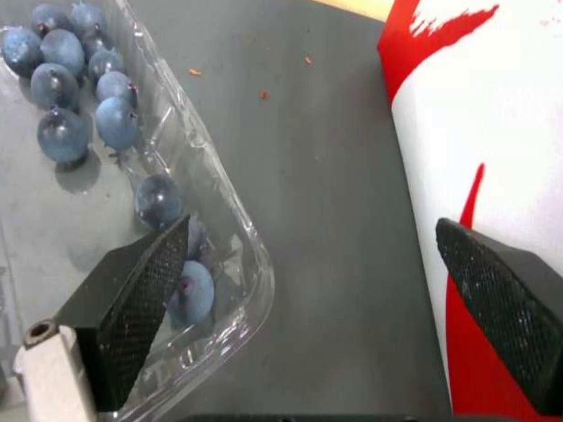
front-most of point <381, 299>, point <201, 34> ... Point <381, 299>
Distance (point <201, 34>, point <26, 262>) ... 161 mm
point <26, 262> distance from lens ... 123 mm
Euclidean point <186, 326>–point <234, 191> ... 59 mm
point <453, 361> depth value ... 132 mm
depth reading for point <234, 191> ... 161 mm
